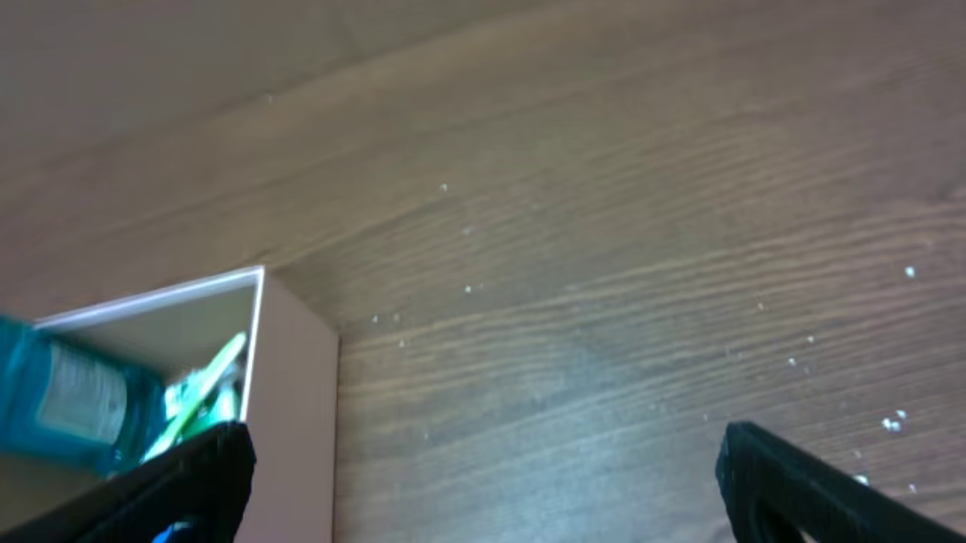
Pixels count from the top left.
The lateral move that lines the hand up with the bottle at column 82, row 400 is twenty-six centimetres to the left.
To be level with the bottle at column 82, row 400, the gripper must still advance seventeen centimetres.
